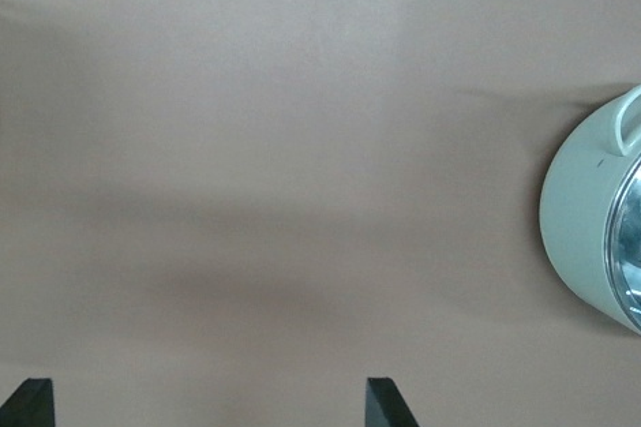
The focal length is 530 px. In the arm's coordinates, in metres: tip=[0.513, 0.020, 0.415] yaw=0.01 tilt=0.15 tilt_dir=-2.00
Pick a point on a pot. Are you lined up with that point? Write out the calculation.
Pot: pixel (584, 213)
Spot straight below the gripper: (259, 162)
Offset right in the image ~ 0.295 m
Offset up in the image ~ -0.032 m
Image right, in the arm's axes = (cos(yaw), sin(yaw)) = (cos(0.01), sin(0.01)) = (1.000, 0.010)
Image up, in the arm's axes = (-sin(yaw), cos(yaw)) = (-0.010, 1.000)
Move = offset right * image right + offset up * image up = 0.295 * (1.000, 0.010) + (-0.032) * (-0.010, 1.000) = (0.295, -0.029) m
Target = tip + move = (0.513, 0.020) + (0.295, -0.029) = (0.808, -0.009) m
Distance to move = sqrt(0.295**2 + (-0.029)**2) = 0.296 m
Lined up (within 0.02 m)? 0.296 >= 0.02, so no
